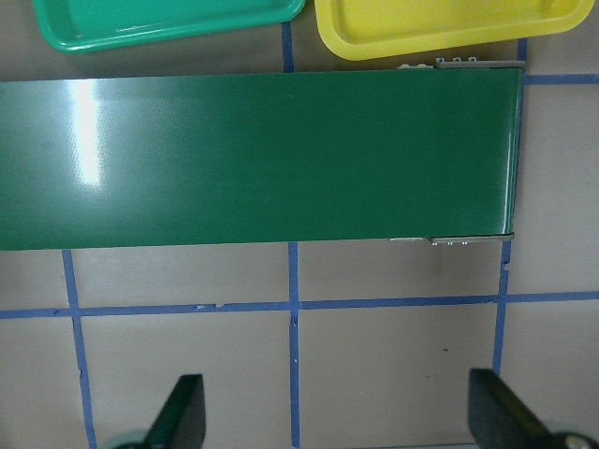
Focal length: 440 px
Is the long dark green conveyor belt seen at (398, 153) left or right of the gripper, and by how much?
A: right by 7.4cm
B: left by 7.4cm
A
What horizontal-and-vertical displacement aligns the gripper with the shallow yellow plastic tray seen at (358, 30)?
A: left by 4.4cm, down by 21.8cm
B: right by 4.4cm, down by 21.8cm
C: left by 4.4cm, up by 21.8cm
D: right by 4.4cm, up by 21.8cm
D
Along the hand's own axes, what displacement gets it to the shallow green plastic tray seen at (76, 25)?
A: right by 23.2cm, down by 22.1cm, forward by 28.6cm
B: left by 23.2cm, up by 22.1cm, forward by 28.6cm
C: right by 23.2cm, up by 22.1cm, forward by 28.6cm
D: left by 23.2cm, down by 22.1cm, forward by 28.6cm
B
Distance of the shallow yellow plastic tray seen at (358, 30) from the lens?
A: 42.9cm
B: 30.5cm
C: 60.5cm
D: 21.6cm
A
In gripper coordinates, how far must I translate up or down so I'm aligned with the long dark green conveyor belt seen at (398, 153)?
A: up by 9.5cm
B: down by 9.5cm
A
